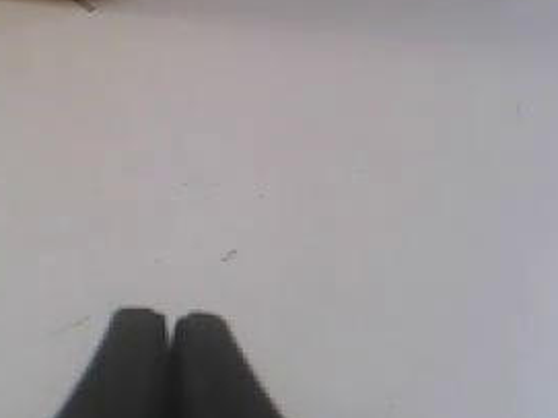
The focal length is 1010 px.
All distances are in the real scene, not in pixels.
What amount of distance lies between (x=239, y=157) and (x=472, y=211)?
3.46 inches

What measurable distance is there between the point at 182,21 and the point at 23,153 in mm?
120

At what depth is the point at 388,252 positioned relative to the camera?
1.194 ft

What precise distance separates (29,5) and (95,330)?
20.4 cm

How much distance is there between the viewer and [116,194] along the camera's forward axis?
0.368 metres

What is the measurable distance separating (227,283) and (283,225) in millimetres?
37

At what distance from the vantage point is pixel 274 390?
0.093 metres

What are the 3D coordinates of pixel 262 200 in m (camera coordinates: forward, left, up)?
(0.376, 0.006, 0.003)

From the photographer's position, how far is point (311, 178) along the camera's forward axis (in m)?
0.389

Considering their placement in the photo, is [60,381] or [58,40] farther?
[58,40]

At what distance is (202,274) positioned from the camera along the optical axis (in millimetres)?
343

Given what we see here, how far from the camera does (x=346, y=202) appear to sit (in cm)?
38.1

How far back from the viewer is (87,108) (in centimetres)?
40.6

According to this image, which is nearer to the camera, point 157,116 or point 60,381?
point 60,381

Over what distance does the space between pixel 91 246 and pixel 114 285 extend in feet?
0.066

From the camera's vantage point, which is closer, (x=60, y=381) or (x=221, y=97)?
(x=60, y=381)

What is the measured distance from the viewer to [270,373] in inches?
3.75

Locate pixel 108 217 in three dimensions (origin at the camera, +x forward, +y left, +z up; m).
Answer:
(0.359, 0.061, -0.003)

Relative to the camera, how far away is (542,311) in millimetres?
352

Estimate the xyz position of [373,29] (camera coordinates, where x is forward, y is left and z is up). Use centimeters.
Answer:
(47.9, -4.5, 8.4)

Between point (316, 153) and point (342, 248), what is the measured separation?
0.176ft
